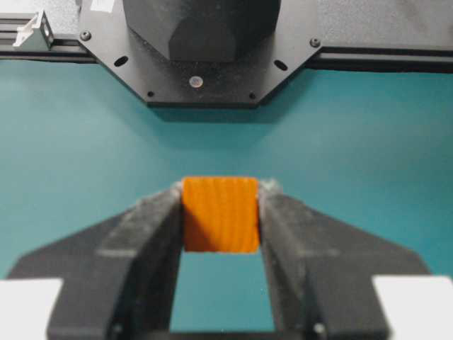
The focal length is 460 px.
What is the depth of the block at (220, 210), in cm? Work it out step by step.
Actual size ≈ 2.4 cm
Opposite edges: (220, 176), (220, 252)
Size in the image = 252 − 176 = 76 px
Distance = focal length × actual size ÷ size in the image = 460 × 2.4 ÷ 76 = 14.5 cm
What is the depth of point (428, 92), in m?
0.370
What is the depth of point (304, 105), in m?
0.355
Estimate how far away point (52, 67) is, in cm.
35.1
